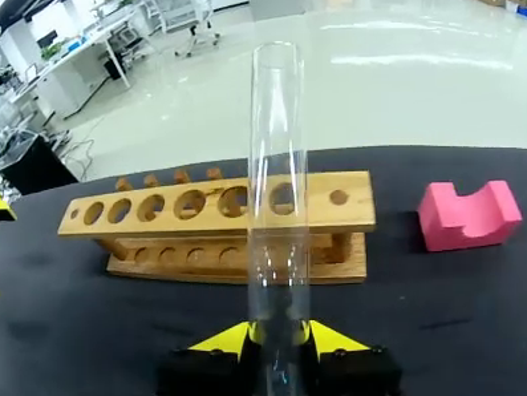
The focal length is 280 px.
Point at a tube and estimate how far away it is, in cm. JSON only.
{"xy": [279, 235], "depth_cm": 9.6}
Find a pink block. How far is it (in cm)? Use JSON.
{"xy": [482, 218], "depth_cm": 18.7}
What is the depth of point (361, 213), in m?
0.140
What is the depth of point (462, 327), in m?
0.169
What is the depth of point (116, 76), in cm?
281.7
